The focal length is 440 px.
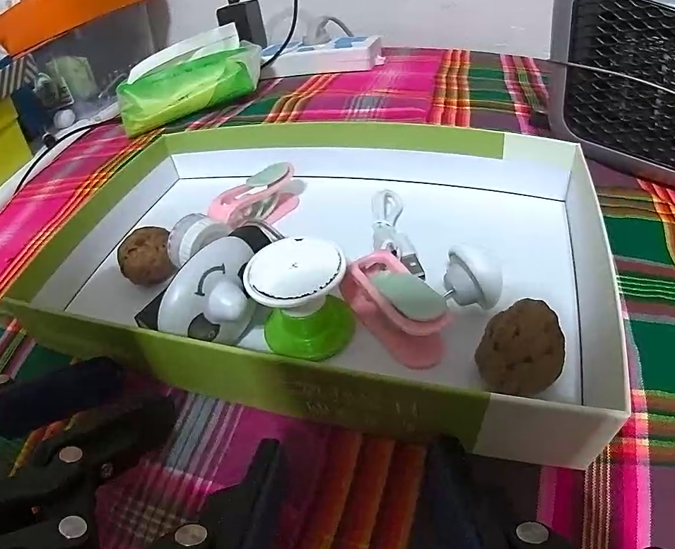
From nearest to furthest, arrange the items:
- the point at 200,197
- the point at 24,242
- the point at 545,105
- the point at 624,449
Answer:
the point at 624,449 → the point at 200,197 → the point at 24,242 → the point at 545,105

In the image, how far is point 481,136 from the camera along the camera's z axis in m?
0.195

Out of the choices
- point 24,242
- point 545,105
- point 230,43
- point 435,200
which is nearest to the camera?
point 435,200

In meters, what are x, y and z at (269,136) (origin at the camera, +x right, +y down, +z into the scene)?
(-0.038, -0.078, 0.235)

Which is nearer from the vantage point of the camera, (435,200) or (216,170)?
(435,200)

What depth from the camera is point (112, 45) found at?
51.1cm

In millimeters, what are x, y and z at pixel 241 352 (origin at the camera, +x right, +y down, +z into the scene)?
(-26, 21, 115)

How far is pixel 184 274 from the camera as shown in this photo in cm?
13.2

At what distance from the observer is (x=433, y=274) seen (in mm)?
175

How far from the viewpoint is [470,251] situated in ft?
0.483

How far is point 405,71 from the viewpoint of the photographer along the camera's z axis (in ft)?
1.338

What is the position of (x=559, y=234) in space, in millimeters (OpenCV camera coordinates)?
(103, -22, 184)

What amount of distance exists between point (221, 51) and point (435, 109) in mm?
218

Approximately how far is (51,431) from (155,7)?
2.257 feet

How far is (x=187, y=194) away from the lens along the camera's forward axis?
25.8 centimetres

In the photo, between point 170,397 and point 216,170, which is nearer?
point 170,397

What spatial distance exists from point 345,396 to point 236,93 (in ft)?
1.122

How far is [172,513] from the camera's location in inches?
4.56

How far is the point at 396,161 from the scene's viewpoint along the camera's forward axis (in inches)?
8.69

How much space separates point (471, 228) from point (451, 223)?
10mm

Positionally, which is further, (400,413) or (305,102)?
(305,102)

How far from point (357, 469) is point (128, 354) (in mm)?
91

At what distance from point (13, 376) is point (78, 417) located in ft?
0.224
